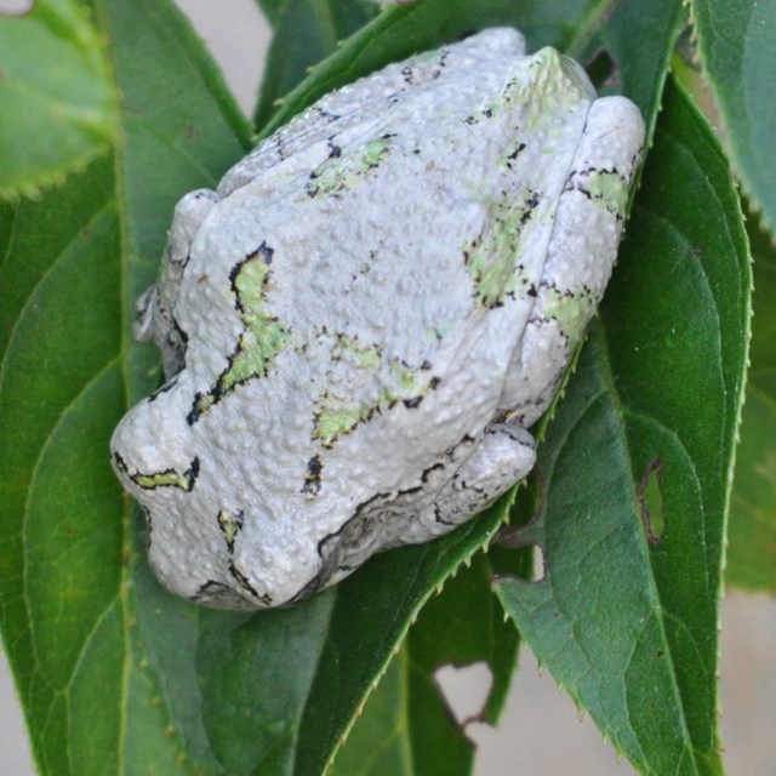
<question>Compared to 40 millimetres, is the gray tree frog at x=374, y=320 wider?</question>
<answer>no</answer>
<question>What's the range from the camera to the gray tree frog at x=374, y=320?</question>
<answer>109 millimetres</answer>
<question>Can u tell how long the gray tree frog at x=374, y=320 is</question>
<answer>45 millimetres</answer>
